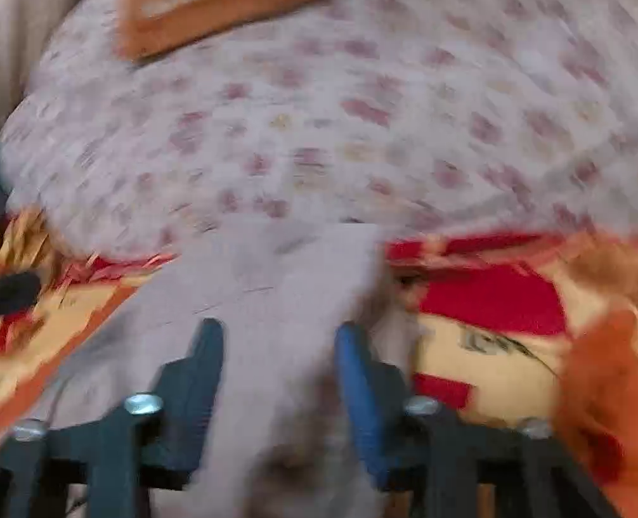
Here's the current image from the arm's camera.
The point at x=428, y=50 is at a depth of 39 cm.
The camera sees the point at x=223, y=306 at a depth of 24 cm.
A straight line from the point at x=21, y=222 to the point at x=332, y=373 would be 69 cm long.
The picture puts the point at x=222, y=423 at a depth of 16 cm.
